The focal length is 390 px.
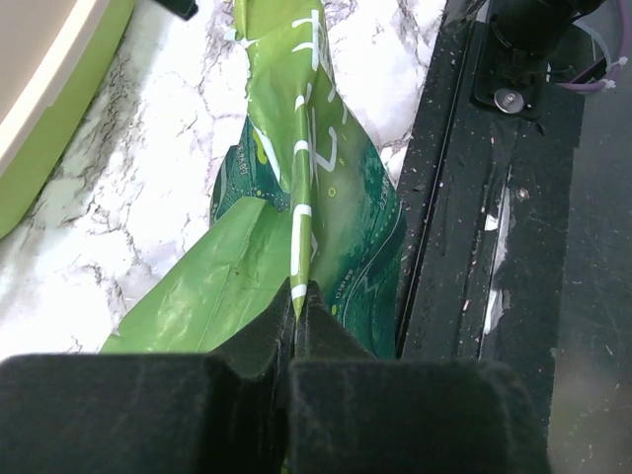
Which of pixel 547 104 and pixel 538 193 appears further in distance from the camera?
pixel 547 104

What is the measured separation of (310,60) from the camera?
0.140m

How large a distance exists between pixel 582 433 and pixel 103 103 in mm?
477

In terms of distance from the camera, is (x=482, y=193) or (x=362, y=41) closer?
(x=482, y=193)

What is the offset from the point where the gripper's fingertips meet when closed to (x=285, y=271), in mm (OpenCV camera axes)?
(-8, -6, 17)

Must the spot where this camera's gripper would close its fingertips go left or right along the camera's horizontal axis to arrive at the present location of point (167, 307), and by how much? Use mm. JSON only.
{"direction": "left", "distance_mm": 55}

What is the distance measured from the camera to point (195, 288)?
0.160 meters

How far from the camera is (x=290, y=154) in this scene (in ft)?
0.447

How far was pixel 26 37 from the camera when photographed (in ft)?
0.779

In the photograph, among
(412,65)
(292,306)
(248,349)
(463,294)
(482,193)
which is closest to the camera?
(248,349)

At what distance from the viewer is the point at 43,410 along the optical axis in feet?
0.103

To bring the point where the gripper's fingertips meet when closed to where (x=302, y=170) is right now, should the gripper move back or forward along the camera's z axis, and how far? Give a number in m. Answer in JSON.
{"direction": "back", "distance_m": 0.028}

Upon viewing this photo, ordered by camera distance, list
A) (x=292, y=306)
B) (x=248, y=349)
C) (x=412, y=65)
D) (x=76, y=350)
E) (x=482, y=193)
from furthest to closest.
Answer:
1. (x=412, y=65)
2. (x=482, y=193)
3. (x=76, y=350)
4. (x=292, y=306)
5. (x=248, y=349)

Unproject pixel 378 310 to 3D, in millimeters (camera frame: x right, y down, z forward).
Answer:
(33, 38, 212)

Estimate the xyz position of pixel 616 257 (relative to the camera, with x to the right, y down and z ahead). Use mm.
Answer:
(266, 14, 342)

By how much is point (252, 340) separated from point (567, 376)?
31.5 cm

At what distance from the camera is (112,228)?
30.5 cm

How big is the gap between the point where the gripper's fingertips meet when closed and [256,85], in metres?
0.083

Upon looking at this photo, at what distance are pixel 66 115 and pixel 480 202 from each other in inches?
13.75

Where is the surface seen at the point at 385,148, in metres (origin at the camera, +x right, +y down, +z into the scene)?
(0.061, -0.085, 0.353)

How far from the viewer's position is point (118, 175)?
0.319 m

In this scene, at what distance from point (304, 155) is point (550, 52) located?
0.389m

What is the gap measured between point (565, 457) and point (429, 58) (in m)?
0.371

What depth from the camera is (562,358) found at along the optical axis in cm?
30.9

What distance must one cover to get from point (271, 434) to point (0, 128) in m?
0.271

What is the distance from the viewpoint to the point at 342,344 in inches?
3.42

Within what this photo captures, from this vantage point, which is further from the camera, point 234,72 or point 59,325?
point 234,72
